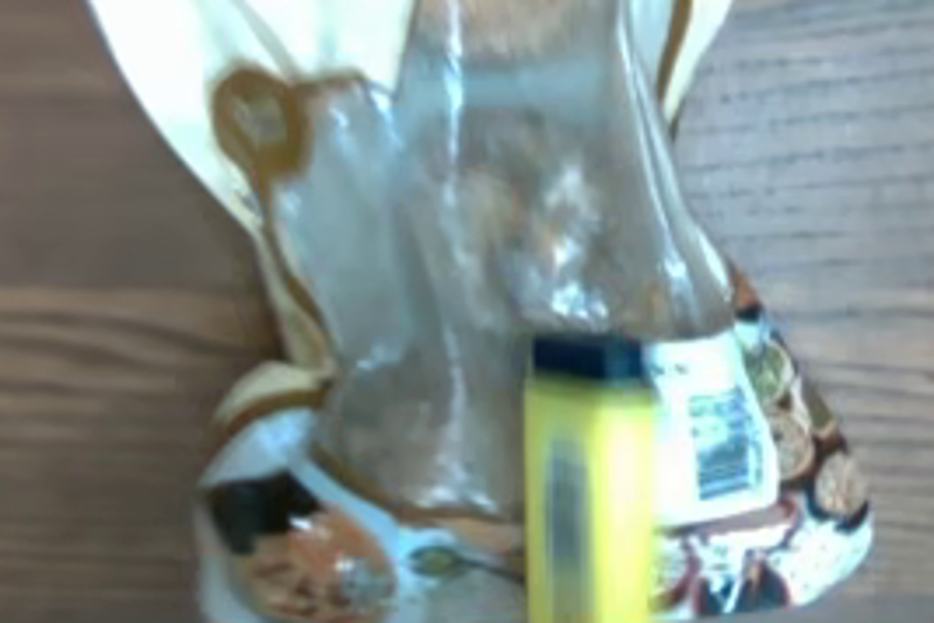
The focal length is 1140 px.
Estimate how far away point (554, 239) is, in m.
0.22
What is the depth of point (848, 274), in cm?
25.8
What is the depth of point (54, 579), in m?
0.25
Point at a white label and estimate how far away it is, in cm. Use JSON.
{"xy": [711, 435], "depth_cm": 23.4}
